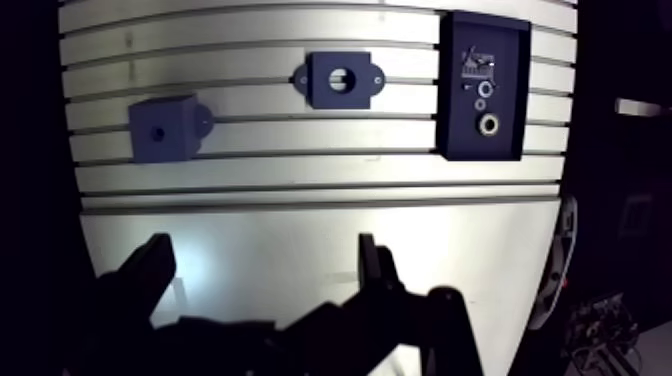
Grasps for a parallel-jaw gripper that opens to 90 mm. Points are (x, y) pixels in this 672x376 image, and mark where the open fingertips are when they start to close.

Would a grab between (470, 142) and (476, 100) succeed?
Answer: No

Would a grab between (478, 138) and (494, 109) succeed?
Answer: Yes

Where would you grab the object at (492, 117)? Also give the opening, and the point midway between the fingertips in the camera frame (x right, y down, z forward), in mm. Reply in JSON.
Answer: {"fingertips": [[479, 142], [493, 105]], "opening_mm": 60, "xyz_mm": [227, -109, 524]}

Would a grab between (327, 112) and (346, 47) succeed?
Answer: Yes

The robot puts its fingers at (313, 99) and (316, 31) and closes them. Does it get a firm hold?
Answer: No

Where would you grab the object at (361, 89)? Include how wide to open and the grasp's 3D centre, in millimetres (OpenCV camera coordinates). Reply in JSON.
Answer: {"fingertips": [[330, 113], [331, 46]], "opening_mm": 90, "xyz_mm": [-1, -154, 483]}

